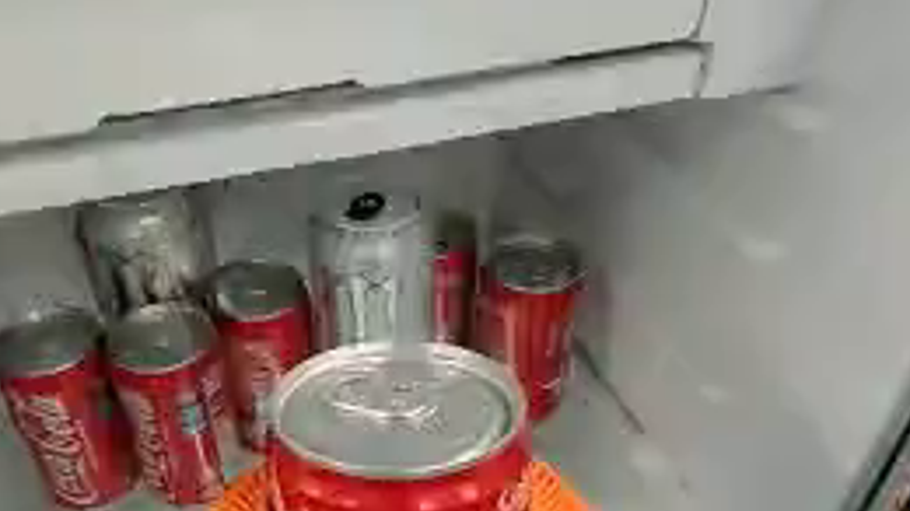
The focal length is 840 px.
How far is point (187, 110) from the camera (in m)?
0.257
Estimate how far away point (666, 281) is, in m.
0.429
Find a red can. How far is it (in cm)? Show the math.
Pixel: (166, 365)
Endpoints: (126, 414), (225, 394)
Size in pixels = √((225 - 126)² + (414 - 394)²) = 101 px
Actual size ≈ 5.0 cm
Depth = focal length × actual size / size in pixels = 840 × 5.0 / 101 = 41.6 cm
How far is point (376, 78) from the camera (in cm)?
26.1
